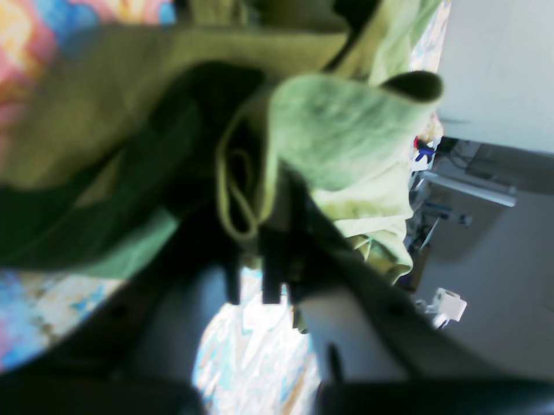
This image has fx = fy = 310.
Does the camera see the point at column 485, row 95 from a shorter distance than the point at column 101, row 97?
no
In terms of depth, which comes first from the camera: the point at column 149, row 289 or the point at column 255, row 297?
the point at column 149, row 289
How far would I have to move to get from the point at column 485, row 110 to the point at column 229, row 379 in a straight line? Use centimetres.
87.3 cm
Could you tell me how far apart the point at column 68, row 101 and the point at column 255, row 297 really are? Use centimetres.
17.0 cm
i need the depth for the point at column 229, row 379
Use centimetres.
21.7 cm
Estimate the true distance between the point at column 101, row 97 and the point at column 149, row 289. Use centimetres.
5.2 cm
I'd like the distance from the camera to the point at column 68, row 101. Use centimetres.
7.5 cm
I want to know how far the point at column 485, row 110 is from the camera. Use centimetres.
79.4 cm
